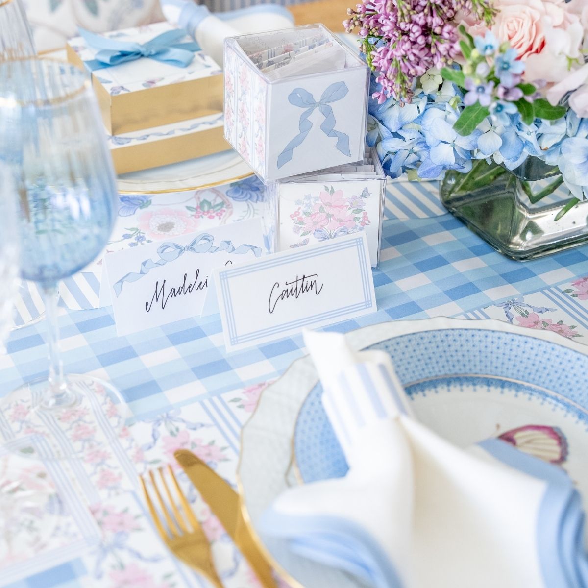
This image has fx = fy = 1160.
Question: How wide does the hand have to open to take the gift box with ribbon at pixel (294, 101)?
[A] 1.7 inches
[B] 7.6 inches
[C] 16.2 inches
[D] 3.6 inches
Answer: [D]

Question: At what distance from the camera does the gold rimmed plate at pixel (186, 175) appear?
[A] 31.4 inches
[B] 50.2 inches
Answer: [A]

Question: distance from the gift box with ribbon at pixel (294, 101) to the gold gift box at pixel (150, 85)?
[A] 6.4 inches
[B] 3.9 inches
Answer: [A]

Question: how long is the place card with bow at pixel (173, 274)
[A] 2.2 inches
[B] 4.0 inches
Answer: [B]

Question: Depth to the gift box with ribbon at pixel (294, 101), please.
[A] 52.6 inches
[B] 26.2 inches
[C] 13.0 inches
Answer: [B]

